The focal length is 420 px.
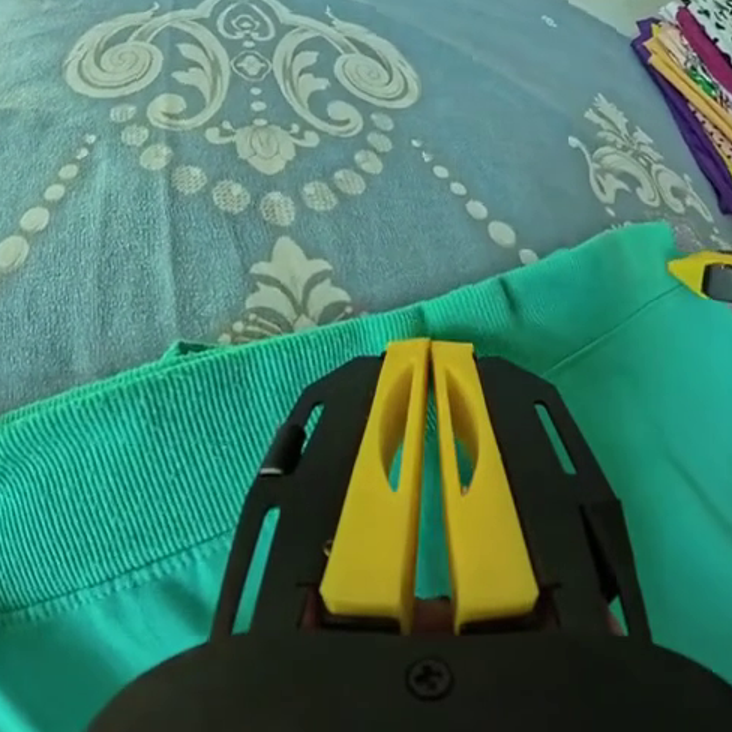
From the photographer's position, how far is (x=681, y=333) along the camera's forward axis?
27.8 centimetres

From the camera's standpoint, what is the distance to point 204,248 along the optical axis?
0.211m

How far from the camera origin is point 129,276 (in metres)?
0.194

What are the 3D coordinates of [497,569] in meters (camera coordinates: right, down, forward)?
(0.021, 0.035, 0.065)

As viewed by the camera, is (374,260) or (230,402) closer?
(230,402)

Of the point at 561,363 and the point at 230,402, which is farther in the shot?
the point at 561,363

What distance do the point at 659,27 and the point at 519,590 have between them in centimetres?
90.6

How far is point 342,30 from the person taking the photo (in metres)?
0.300

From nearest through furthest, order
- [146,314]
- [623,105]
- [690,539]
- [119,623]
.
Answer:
[119,623] < [146,314] < [690,539] < [623,105]

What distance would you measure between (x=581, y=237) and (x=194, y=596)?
0.349 metres

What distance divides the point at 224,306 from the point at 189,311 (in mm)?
17

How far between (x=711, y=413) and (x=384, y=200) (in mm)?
306

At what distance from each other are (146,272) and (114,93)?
5.72 inches

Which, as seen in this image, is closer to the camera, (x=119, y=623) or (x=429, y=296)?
(x=119, y=623)

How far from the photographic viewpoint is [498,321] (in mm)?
222

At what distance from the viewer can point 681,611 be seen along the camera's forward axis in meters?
0.204

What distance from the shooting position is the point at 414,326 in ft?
0.666

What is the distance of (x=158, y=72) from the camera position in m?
0.235

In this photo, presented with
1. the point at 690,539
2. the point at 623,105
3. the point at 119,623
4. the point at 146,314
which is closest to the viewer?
the point at 119,623

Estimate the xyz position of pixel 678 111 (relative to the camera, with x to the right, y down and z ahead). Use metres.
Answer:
(0.495, -0.422, 0.485)

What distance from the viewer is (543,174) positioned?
315 mm

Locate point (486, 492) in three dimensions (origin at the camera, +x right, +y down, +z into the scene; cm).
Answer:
(2.3, 2.5, 7.7)

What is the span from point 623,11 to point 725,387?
767 mm
